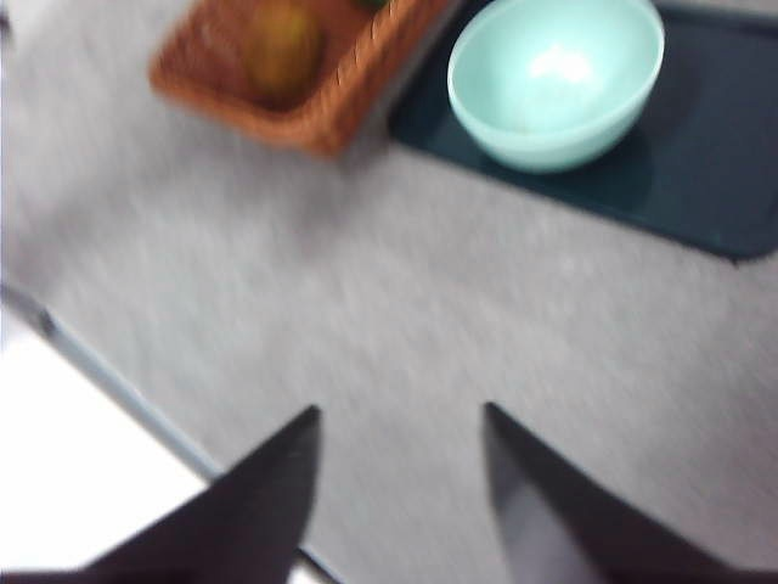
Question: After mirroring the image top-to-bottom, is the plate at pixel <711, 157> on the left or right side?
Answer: right

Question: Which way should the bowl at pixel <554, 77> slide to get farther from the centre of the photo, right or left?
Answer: right

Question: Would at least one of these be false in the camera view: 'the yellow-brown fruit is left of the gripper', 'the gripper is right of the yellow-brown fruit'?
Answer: no

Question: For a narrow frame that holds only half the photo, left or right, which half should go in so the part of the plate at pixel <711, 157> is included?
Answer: right

